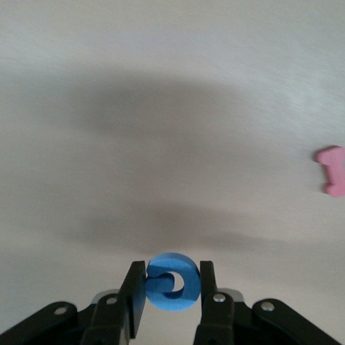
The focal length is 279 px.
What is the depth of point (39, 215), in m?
0.202
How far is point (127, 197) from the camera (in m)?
0.194
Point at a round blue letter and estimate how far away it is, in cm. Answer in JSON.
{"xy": [172, 282], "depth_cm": 14.5}
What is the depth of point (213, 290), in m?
0.124
